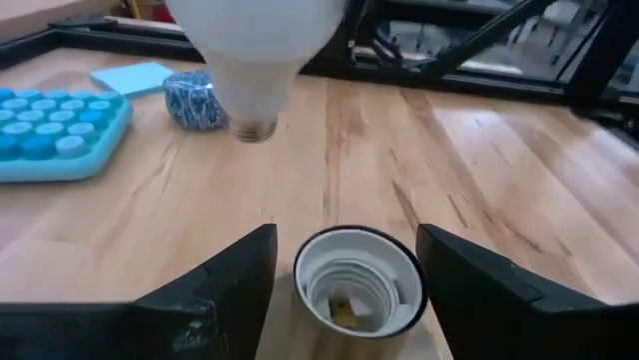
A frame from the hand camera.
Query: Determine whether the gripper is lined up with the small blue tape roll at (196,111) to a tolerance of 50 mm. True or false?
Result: false
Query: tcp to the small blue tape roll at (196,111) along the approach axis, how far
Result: 7.1 in
